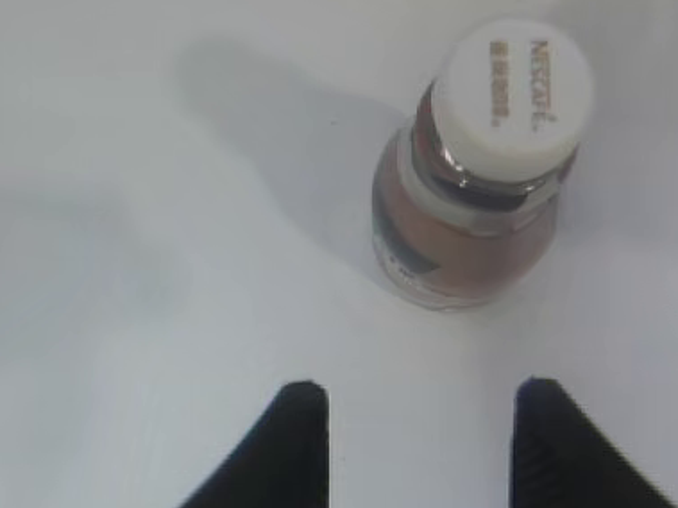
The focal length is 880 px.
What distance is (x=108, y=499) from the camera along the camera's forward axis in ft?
1.058

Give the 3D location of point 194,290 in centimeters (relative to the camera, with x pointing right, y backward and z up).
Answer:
(-5.4, -33.4, -1.3)

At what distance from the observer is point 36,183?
0.344 meters

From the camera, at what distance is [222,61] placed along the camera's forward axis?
0.350 metres

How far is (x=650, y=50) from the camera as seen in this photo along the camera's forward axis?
1.129 feet

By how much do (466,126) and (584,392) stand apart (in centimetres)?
18.0

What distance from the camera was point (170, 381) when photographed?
1.079 ft

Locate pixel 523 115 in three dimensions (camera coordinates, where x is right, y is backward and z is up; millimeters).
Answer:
(36, -170, 27)

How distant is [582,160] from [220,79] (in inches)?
5.74

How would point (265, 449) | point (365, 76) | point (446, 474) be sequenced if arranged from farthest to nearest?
point (365, 76) → point (446, 474) → point (265, 449)

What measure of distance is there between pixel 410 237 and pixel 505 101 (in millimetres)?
77

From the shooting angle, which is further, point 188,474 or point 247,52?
point 247,52

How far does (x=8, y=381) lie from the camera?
33.1cm

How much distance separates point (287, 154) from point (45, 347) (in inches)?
4.45

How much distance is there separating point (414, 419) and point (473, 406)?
0.022 m

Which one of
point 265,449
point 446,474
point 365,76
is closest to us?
point 265,449

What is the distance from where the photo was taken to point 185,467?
1.061 feet

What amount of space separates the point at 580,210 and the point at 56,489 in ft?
0.709

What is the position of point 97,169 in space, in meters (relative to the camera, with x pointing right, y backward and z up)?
(-0.092, -0.344, 0.033)

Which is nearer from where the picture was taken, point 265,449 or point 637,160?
point 265,449

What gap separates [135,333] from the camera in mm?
333

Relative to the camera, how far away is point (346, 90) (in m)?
0.346
